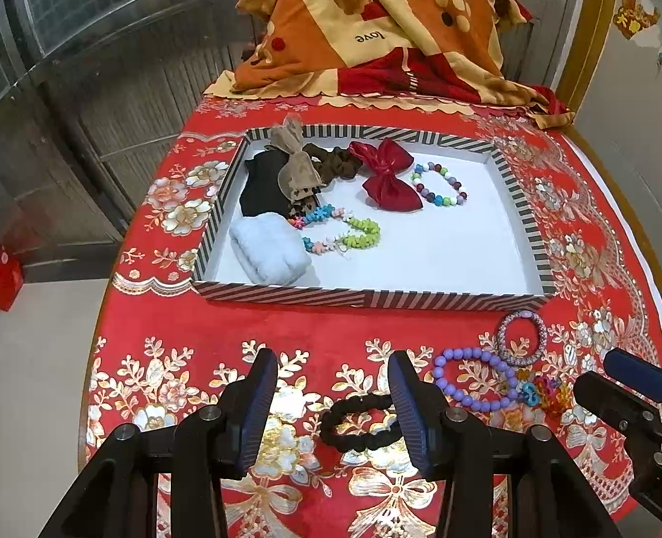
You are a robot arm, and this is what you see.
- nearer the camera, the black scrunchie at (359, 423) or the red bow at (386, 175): the black scrunchie
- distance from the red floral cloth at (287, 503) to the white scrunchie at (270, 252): 20 centimetres
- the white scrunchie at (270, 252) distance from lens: 24 centimetres
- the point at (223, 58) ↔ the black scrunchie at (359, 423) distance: 87 centimetres
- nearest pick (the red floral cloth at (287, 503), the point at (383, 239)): the red floral cloth at (287, 503)
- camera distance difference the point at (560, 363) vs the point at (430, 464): 16 centimetres
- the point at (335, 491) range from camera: 18 centimetres
